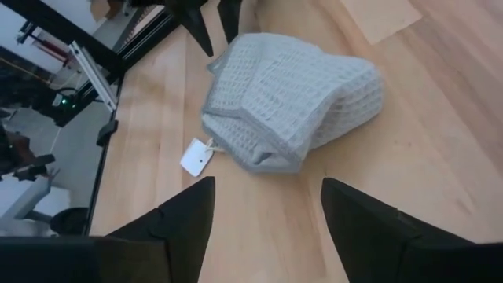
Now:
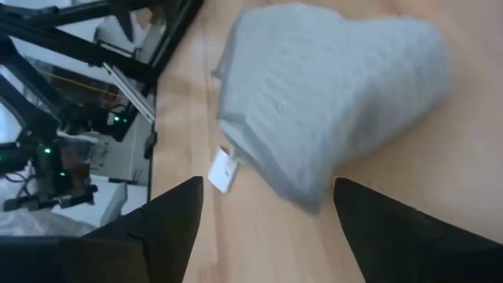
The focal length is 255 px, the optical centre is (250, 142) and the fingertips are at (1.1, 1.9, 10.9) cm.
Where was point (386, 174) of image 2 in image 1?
[335, 162]
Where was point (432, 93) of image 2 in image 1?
[373, 110]
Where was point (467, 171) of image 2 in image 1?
[388, 166]
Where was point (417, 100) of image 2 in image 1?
[363, 113]
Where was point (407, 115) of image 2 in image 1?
[357, 123]
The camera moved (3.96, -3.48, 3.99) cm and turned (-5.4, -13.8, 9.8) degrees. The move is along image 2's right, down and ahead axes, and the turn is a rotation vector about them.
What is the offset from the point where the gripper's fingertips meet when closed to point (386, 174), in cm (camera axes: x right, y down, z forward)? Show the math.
Match in image 1: (335, 162)
Lens distortion: small
Without the rotation = (335, 162) rotated by (5.4, 13.8, -9.8) degrees = (411, 117)
Disparity in y = 117 - 174 = -57 px
Pixels from centre = 117 - 142 = -25 px
Depth = (focal length * move down - pixels from centre * move ahead) / disparity = (255 * (-3.48) - (-25) * 3.99) / (-57) = (-887.4 - (-99.75)) / (-57) = -787.65 / (-57) = 13.8 cm
Right of the camera = (x - centre x) * depth / focal length = (386 - 250) * 13.8 / 255 = 7.4 cm
Down from the camera = (y - centre y) * depth / focal length = (174 - 142) * 13.8 / 255 = 1.7 cm
From the fingertips = (right, down, depth) - fingertips = (7.4, 1.7, 13.8) - (1.1, 1.9, 10.9) = (6.3, -0.2, 2.9) cm
Would closing now pinch that exact spot? no
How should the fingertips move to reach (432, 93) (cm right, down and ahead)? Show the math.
Match in image 1: (373, 110)
Lens distortion: small
Without the rotation = (373, 110) rotated by (5.4, 13.8, -9.8) degrees = (453, 47)
Disparity in y = 47 - 93 = -46 px
Pixels from centre = 47 - 142 = -95 px
Depth = (focal length * move down - pixels from centre * move ahead) / disparity = (255 * (-3.48) - (-95) * 3.99) / (-46) = (-887.4 - (-379.05)) / (-46) = -508.35 / (-46) = 11.1 cm
Right of the camera = (x - centre x) * depth / focal length = (432 - 250) * 11.1 / 255 = 7.9 cm
Down from the camera = (y - centre y) * depth / focal length = (93 - 142) * 11.1 / 255 = -2.1 cm
From the fingertips = (right, down, depth) - fingertips = (7.9, -2.1, 11.1) - (1.1, 1.9, 10.9) = (6.8, -4.0, 0.2) cm
Would closing now pinch that exact spot? no
